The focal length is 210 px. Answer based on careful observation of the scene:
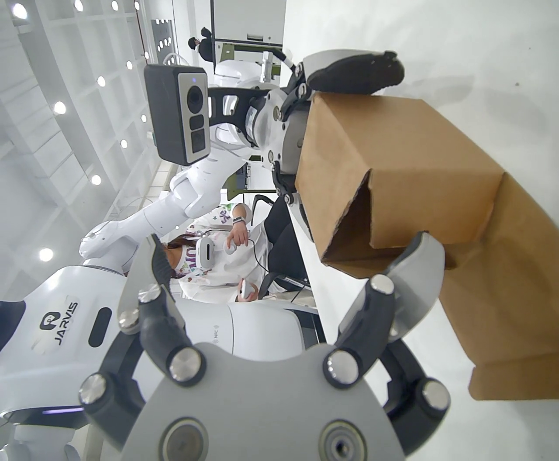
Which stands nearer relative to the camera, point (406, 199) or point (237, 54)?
point (406, 199)

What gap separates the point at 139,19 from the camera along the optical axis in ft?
14.83

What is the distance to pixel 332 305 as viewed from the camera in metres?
0.33

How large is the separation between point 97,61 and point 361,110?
5.97 meters

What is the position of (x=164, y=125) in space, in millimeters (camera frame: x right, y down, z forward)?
(-92, -73, 165)

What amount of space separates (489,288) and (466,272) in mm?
15

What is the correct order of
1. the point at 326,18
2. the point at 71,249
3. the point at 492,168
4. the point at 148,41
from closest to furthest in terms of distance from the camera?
the point at 492,168 < the point at 326,18 < the point at 71,249 < the point at 148,41

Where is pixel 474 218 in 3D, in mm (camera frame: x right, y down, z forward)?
(105, 2, 104)

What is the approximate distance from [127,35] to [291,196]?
22.466 feet

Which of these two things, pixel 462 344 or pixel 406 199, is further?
pixel 462 344

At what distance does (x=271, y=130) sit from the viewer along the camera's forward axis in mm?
203

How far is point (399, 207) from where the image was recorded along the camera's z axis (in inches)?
3.81

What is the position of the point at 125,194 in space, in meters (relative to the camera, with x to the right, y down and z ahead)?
(-3.549, -0.493, 4.700)

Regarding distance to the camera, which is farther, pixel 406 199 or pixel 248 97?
pixel 248 97

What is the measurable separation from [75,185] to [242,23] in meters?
4.44

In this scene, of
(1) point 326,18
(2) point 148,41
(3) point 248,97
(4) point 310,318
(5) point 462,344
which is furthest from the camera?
(2) point 148,41

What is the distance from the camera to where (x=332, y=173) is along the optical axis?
0.12 meters

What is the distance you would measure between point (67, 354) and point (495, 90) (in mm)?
570

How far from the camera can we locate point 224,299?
2.978 feet

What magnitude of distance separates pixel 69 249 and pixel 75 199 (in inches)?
36.39

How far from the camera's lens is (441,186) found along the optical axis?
9.4 cm

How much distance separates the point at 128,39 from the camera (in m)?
4.47

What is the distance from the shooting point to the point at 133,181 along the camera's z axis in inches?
193.79
